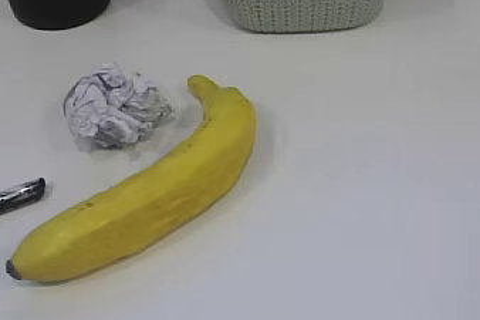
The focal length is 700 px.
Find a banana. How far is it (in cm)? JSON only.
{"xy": [129, 216], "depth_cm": 39.1}
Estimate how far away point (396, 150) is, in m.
0.464
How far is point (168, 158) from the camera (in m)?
0.413
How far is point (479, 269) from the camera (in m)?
0.403
